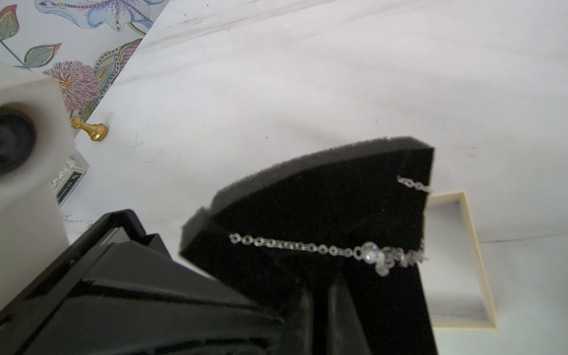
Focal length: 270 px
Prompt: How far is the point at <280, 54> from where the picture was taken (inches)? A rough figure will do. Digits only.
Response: 14

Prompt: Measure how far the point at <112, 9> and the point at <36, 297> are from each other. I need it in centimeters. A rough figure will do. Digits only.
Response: 59

